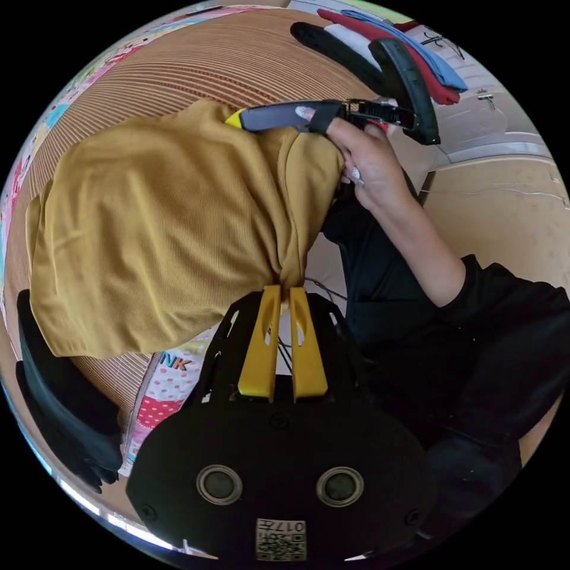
Work out how far point column 165, row 387 is from the camera's viewpoint. Answer in inches.
8.2 inches
Can you tell how far point column 167, row 383 is from the camera in inches?
8.1 inches
So how far is point column 167, row 383 from point column 165, row 387 in inches?
0.5 inches
